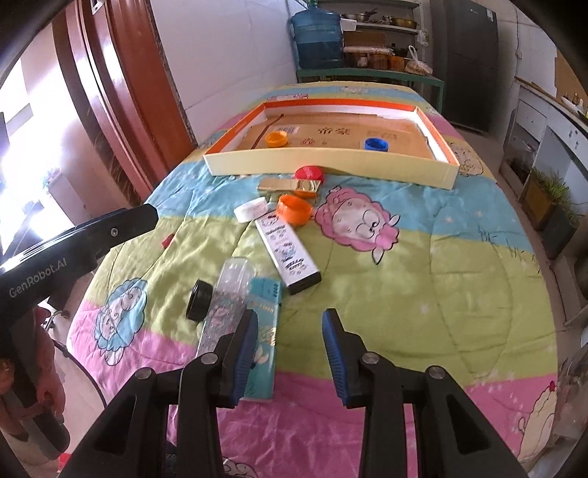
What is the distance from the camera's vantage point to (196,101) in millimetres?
342

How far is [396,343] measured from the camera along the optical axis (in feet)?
0.40

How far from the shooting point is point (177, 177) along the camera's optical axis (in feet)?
0.98

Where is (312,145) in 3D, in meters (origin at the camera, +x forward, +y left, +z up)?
(0.277, -0.029, 0.151)

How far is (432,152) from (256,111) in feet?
1.01

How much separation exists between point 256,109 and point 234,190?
229mm

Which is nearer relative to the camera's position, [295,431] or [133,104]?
[295,431]

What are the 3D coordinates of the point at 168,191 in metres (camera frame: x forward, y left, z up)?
(0.277, 0.175, 0.093)

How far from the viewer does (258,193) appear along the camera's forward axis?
9.20 inches

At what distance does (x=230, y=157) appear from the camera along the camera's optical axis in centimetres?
24.3

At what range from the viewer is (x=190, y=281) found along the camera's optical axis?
17.7 centimetres

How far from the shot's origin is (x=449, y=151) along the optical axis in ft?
0.64

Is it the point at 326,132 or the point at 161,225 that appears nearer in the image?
the point at 161,225

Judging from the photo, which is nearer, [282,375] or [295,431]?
[295,431]

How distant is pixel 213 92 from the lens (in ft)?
1.25

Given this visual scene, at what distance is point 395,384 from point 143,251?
0.25 meters

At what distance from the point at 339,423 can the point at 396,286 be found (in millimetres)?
99

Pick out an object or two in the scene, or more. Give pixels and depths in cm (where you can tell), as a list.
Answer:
- clear tube [226, 305]
- white box [289, 250]: 16.6 cm
- quilt [423, 265]: 15.2 cm
- black jar [199, 300]: 14.6 cm
- teal box [263, 331]
